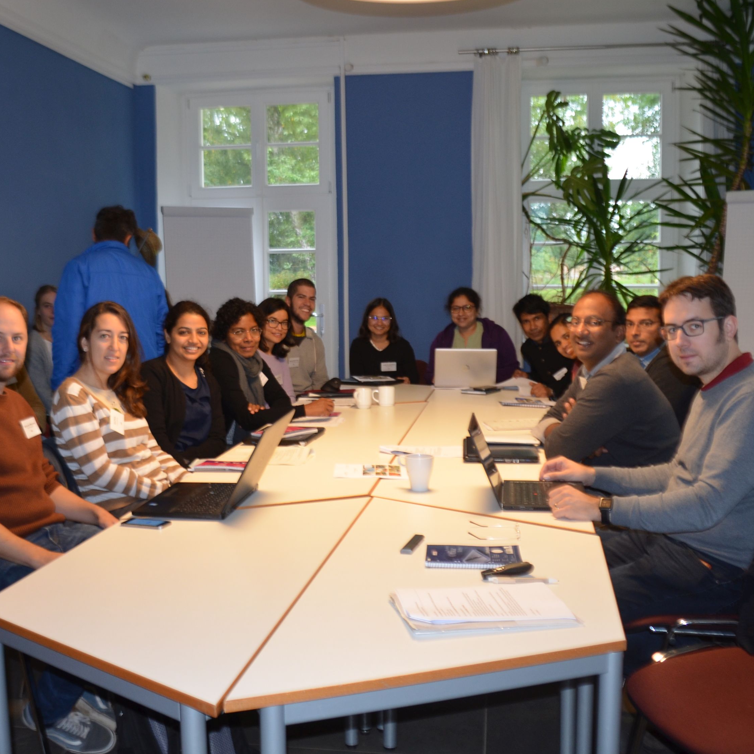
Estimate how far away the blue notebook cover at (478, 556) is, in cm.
187.0
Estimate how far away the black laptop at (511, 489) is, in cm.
240.8
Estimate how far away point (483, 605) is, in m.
1.57
